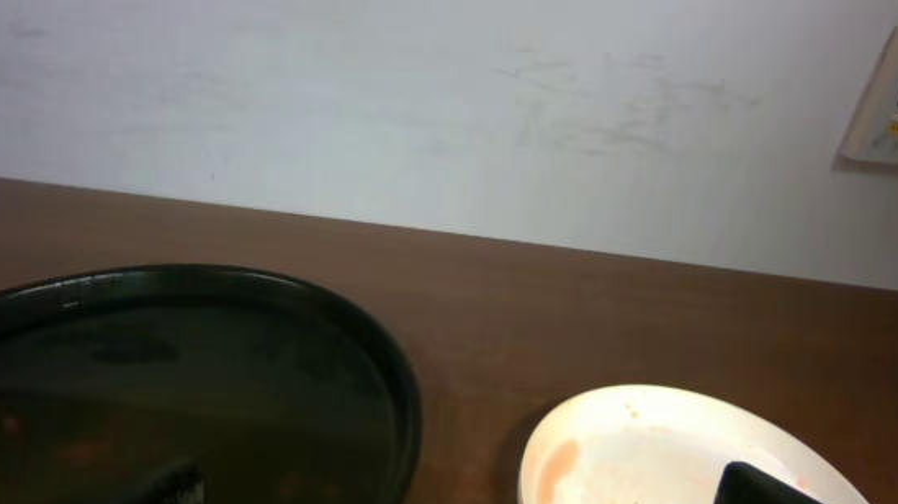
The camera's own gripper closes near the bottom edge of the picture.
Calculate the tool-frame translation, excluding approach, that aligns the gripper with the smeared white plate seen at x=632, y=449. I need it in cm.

11.0 cm to the right, 16.0 cm down

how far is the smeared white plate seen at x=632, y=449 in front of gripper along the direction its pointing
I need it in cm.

19.5 cm

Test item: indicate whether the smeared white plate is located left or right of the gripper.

right

